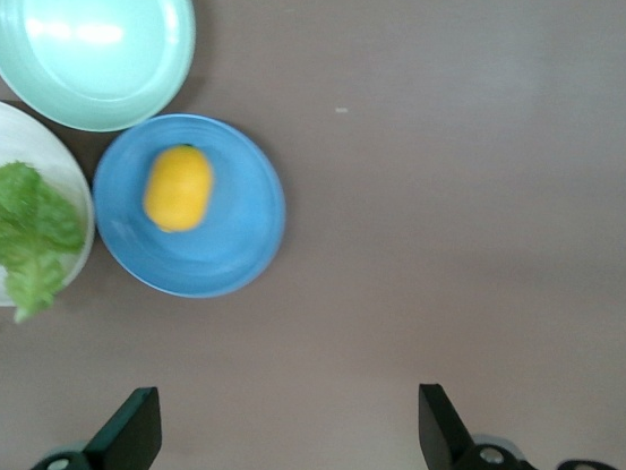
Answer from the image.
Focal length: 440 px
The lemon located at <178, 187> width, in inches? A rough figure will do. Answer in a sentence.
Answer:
A grasp on the lemon located at <178, 187> requires a jaw opening of about 2 in.
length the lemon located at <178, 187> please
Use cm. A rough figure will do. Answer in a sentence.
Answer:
The span of the lemon located at <178, 187> along its longest direction is 9 cm.
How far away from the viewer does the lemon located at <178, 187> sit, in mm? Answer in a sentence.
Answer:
Seen from the camera, the lemon located at <178, 187> lies at a depth of 412 mm.
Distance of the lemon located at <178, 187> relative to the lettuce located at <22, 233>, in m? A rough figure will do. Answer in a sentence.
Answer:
The actual distance between the lettuce located at <22, 233> and the lemon located at <178, 187> is close to 0.17 m.
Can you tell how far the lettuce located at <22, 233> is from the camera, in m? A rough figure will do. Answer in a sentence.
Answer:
The lettuce located at <22, 233> appears at a camera distance of 0.44 m.
